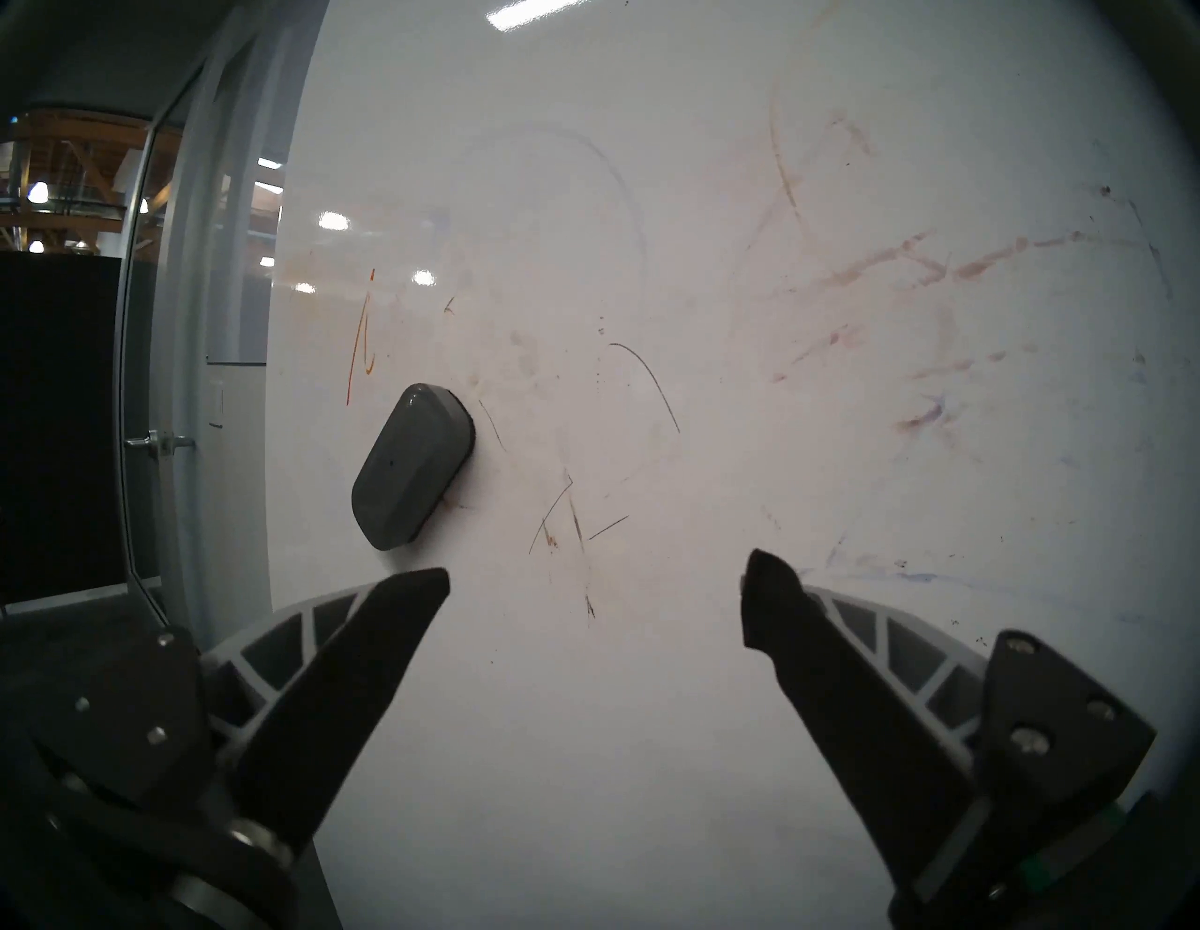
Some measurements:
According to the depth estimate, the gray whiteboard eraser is 27.3 centimetres from the camera.
